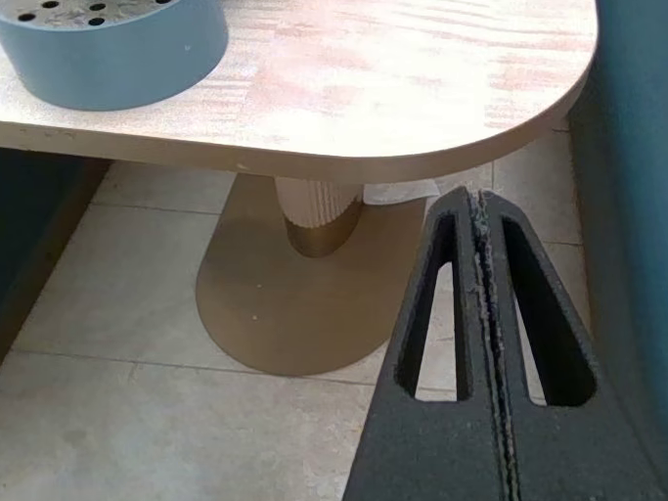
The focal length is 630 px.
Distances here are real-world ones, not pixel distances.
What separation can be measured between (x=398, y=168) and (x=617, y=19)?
2.293ft

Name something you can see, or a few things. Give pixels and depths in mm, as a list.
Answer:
- tray (99,30): 312 mm
- table pedestal (314,276): 1159 mm

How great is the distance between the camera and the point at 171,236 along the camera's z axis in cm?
126.4

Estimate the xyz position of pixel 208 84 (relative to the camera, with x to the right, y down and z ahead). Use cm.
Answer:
(-6.9, -9.3, 36.3)

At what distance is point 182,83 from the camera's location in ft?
1.171

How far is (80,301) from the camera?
1.194 meters

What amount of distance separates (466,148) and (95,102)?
19.2 cm

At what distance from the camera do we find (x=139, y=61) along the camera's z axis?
333mm

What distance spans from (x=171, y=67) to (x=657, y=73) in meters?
0.665

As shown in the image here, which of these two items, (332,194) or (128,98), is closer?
(128,98)

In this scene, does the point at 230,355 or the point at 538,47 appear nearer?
the point at 538,47

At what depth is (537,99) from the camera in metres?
0.331

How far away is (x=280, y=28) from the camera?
0.388 m

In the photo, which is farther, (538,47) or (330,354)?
(330,354)

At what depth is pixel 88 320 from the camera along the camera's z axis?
1.165 meters

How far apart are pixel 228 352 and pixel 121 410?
184mm

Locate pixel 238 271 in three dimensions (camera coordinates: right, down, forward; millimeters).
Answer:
(-171, 38, 1187)

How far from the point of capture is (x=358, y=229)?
47.64 inches
